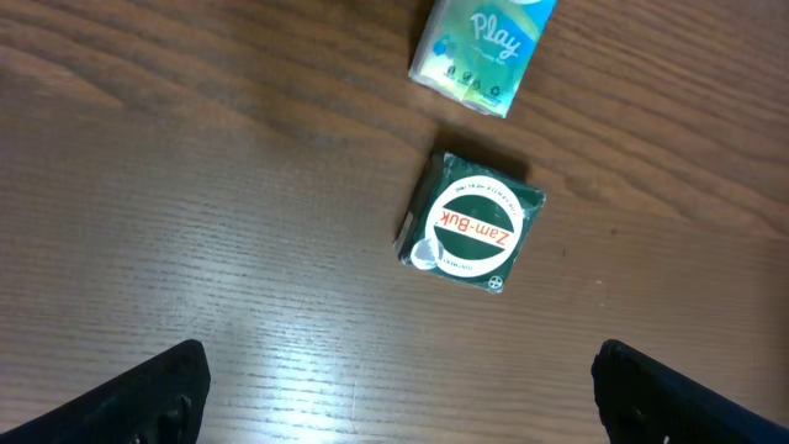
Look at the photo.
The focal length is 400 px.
How distant is the teal Play tissue pack near 481,37 from the gripper fingertips? Reply in plain English.
The teal Play tissue pack near 481,37 is located 15.1cm from the end effector's fingertips.

Side of the green pack near 475,207 with respect to the end effector: left or right? Reply in plain English.
To reach the green pack near 475,207, the hand has to go right.

how far ahead of the gripper tips is the green pack near 475,207 along its axis
Reply in plain English.
Projected onto the approach axis, the distance from the fingertips to the green pack near 475,207 comes to 11.8cm.

